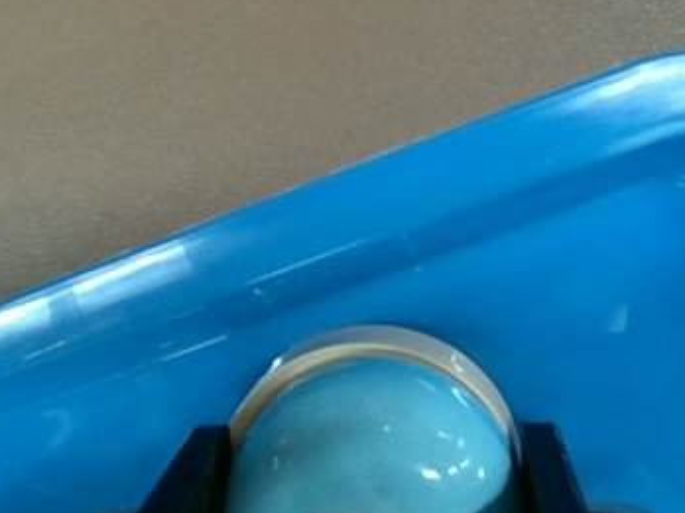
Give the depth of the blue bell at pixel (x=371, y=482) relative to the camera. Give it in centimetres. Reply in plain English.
Relative to the camera, the blue bell at pixel (x=371, y=482) sits at a depth of 13.2 cm.
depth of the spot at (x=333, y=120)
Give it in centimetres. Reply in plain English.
The image puts the spot at (x=333, y=120) at a depth of 16.4 cm.
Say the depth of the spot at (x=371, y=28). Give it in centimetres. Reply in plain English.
From where the picture was taken, the spot at (x=371, y=28) is about 15.9 cm away.
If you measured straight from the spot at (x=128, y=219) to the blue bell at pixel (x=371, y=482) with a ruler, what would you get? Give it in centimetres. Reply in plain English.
The straight-line distance between the spot at (x=128, y=219) and the blue bell at pixel (x=371, y=482) is 8.2 cm.
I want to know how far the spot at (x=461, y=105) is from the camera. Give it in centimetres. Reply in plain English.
In camera coordinates, the spot at (x=461, y=105) has a depth of 15.8 cm.
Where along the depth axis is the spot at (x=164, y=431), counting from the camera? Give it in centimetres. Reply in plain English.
The spot at (x=164, y=431) appears at a camera distance of 17.9 cm.
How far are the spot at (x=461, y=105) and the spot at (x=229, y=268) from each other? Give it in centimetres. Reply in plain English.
A straight line from the spot at (x=461, y=105) to the spot at (x=229, y=268) would be 6.0 cm long.
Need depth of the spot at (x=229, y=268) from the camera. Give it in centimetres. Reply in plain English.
The spot at (x=229, y=268) appears at a camera distance of 13.9 cm.
